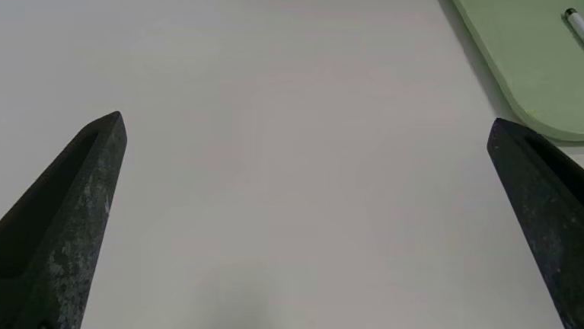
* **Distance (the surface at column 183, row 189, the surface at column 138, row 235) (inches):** 1.5
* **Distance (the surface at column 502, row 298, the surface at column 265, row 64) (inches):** 8.9
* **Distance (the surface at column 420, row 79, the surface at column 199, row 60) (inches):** 6.6
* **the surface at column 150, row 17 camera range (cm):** 41.7
